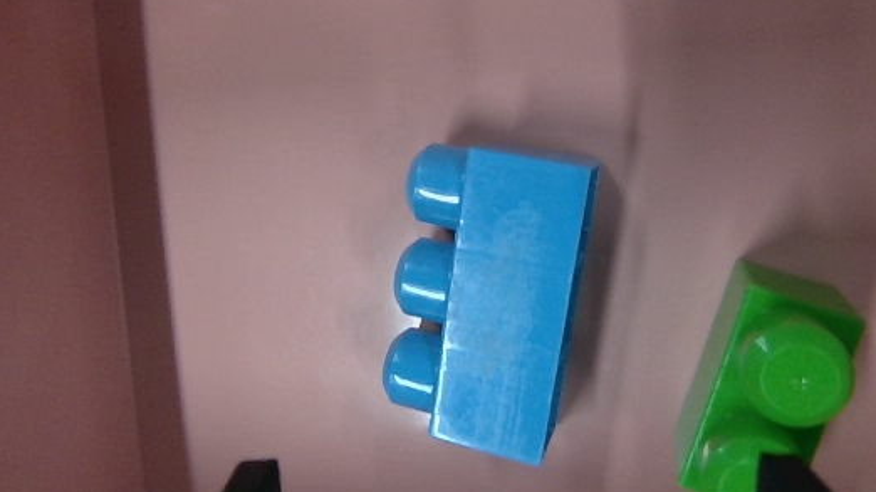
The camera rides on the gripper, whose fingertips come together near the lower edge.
Per the wrist feed, pointing the jaws at the blue block needs a move up.
The approach depth from the fingertips to the blue block is about 0.082 m.
